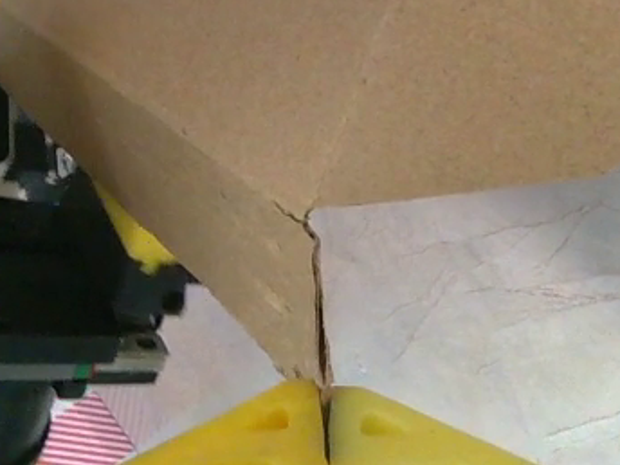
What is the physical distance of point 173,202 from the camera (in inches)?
5.36

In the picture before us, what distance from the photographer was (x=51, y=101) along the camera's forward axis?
0.17 metres

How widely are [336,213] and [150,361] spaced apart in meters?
0.16

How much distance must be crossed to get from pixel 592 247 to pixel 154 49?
17.9 centimetres

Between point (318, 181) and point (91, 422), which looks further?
point (91, 422)

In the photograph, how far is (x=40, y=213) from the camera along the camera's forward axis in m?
0.21

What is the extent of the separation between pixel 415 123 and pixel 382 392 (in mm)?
309

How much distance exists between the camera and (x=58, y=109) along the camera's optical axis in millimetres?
168

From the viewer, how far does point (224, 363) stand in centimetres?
52.8

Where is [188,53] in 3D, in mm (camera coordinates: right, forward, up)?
(-20, 117, 30)

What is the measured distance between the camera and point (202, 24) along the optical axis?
4.49 inches

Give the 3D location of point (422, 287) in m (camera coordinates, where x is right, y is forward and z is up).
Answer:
(0.051, 0.323, -0.024)

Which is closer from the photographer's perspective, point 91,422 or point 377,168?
point 377,168

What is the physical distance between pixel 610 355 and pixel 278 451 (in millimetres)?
221

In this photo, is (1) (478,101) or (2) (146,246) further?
(2) (146,246)

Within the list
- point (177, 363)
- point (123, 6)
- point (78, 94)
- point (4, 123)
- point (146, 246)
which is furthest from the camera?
point (177, 363)

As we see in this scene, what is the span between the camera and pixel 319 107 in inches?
3.79

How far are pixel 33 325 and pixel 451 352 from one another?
20.8cm

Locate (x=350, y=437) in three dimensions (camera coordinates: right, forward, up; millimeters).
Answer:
(4, 79, -22)

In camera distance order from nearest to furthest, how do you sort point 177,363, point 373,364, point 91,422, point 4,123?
point 4,123, point 373,364, point 177,363, point 91,422

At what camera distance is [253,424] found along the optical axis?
0.08m

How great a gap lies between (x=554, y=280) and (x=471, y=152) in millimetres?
173

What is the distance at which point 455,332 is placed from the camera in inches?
12.72
